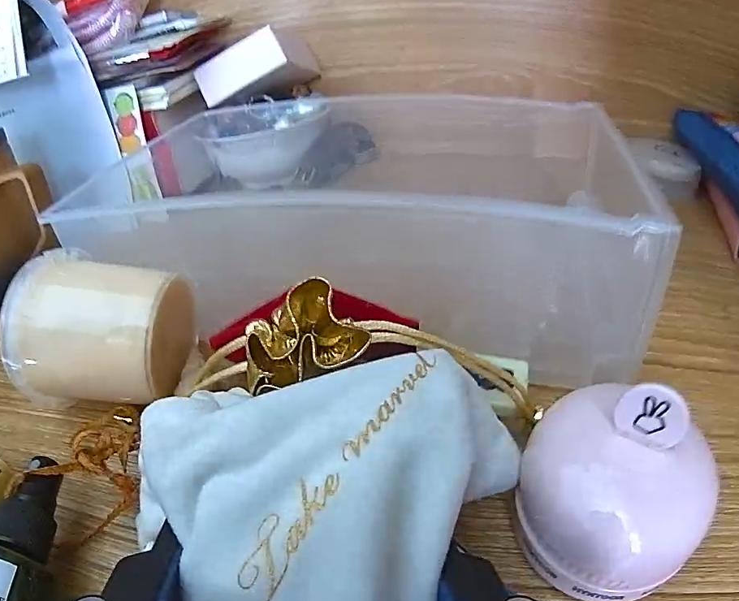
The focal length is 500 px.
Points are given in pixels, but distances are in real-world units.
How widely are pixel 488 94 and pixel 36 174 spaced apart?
0.330 metres

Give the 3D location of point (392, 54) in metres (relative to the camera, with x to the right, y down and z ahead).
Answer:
(0.024, -0.200, 0.372)

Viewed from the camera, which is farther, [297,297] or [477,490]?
[297,297]

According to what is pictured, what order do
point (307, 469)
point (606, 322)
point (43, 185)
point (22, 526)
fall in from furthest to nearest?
1. point (43, 185)
2. point (606, 322)
3. point (22, 526)
4. point (307, 469)

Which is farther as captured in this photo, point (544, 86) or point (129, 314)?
point (544, 86)

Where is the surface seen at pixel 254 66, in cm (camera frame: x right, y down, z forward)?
(-7.5, -17.0, 32.4)

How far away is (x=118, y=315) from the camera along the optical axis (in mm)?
159

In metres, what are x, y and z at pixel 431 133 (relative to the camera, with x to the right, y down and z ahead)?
(0.038, -0.100, 0.286)

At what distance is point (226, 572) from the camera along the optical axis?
81 mm

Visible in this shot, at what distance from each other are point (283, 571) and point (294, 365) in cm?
5.6

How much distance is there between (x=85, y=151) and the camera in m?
0.320

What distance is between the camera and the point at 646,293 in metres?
0.142

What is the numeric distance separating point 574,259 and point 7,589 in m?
0.188

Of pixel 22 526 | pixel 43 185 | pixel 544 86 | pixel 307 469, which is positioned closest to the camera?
pixel 307 469

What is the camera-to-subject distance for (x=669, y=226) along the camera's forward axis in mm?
127

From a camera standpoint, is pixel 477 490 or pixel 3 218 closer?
pixel 477 490

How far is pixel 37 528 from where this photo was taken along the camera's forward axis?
11.5 centimetres

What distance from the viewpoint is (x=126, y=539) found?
0.137m

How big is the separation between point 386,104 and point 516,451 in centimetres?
22.8

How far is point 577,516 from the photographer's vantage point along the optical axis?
10.4 cm

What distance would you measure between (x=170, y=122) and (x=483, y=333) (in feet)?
0.923

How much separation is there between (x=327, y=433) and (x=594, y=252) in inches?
3.88

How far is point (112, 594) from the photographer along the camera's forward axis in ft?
0.224
